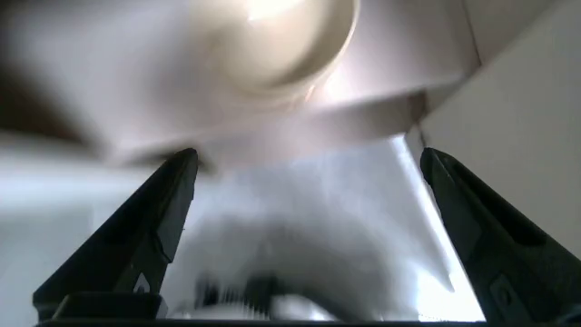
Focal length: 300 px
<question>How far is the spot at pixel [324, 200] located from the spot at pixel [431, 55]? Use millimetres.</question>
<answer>roughly 441 mm</answer>
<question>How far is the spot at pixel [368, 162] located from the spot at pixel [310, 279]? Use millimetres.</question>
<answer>roughly 287 mm</answer>
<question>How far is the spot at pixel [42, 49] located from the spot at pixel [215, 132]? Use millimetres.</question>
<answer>roughly 224 mm</answer>
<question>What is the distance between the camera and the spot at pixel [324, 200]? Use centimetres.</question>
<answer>roughly 65.4 cm</answer>
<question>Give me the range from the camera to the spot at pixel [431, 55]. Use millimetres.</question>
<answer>roughly 251 mm</answer>
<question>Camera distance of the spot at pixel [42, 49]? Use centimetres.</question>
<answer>roughly 32.9 cm</answer>
